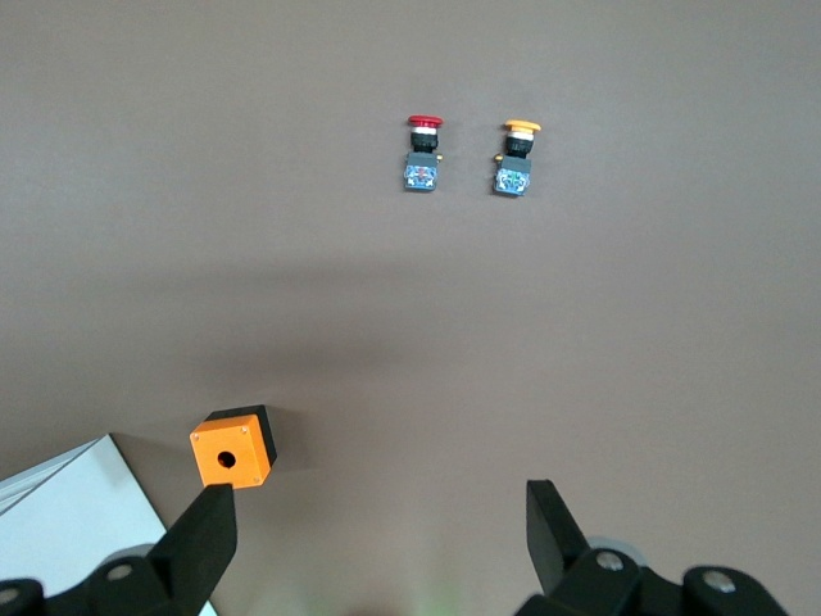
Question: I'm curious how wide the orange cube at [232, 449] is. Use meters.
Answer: about 0.09 m

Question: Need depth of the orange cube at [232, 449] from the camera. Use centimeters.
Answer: about 57 cm

